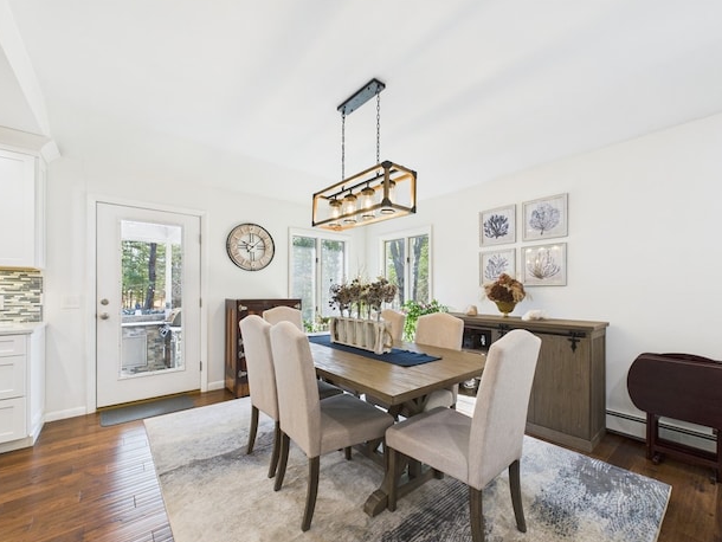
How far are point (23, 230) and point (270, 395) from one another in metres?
2.52

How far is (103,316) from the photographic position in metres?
3.37

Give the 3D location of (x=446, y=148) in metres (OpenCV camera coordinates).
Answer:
(0.86, -1.22, 3.30)

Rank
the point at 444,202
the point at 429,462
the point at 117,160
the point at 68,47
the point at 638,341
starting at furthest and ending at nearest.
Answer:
the point at 444,202 > the point at 117,160 > the point at 638,341 > the point at 68,47 > the point at 429,462

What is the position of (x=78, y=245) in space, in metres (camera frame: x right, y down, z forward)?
(-2.75, -0.25, 3.26)

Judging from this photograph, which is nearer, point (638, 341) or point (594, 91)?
point (594, 91)

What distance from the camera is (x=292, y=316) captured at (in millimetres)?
3472

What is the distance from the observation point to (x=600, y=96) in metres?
2.35

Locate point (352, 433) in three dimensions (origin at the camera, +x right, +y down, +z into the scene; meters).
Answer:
(-0.05, 0.93, 1.87)

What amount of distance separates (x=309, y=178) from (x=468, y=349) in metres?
2.80

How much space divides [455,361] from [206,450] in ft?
6.60

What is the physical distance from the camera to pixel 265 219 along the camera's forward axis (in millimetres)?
4518

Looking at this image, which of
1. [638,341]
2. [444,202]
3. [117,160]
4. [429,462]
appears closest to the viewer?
[429,462]

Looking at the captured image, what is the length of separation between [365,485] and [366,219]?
1.84 m

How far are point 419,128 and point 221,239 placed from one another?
106 inches

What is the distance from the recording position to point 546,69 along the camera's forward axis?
210cm

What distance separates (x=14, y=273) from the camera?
9.65 ft

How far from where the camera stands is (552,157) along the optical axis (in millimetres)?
3267

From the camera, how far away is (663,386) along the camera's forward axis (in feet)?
7.63

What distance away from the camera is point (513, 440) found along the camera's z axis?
166 centimetres

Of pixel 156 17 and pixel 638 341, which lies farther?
pixel 638 341

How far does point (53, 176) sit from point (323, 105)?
270 cm

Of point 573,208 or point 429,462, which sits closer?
point 429,462
